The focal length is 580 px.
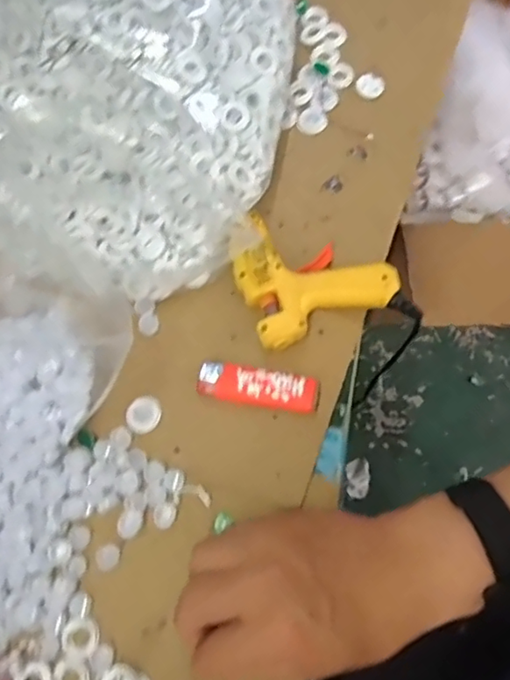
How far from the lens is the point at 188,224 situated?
16.57 inches

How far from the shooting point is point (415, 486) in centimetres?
107.6

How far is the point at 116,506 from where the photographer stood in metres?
0.384

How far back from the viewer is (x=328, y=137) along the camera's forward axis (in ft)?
1.534

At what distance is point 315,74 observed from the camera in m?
0.477

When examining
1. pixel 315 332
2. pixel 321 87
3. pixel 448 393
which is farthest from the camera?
pixel 448 393

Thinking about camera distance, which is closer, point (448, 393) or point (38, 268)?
point (38, 268)

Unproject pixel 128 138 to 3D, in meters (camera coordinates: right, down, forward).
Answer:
(-0.099, -0.158, 0.454)

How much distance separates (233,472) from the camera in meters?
0.387

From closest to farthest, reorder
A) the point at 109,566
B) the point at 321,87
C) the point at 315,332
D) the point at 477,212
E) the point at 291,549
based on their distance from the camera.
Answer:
the point at 291,549, the point at 109,566, the point at 315,332, the point at 321,87, the point at 477,212

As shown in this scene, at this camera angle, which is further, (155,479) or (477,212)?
(477,212)

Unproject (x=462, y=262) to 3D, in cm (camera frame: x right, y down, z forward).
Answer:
(26.2, -9.8, 72.1)

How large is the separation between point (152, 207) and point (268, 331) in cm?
13.1

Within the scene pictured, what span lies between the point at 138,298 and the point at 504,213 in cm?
60.9

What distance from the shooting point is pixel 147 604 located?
36.7cm

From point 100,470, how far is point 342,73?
0.368 metres

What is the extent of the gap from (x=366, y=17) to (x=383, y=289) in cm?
26.4

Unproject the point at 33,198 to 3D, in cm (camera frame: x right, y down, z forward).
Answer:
(-16.7, -10.8, 44.3)

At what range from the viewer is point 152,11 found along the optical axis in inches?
17.48

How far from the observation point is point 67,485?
0.386 m

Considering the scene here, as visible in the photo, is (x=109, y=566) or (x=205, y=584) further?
(x=109, y=566)

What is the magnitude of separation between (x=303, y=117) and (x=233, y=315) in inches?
7.19

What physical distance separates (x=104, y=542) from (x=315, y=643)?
0.513ft
